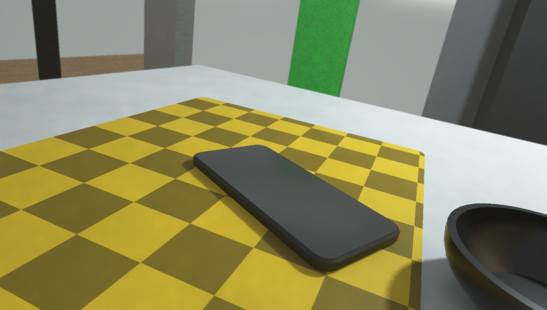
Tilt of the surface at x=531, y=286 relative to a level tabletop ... 0°
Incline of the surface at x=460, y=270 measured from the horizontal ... 76°
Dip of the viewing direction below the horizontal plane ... 22°
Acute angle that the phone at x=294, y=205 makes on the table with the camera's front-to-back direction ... 41°
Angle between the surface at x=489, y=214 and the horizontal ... 82°
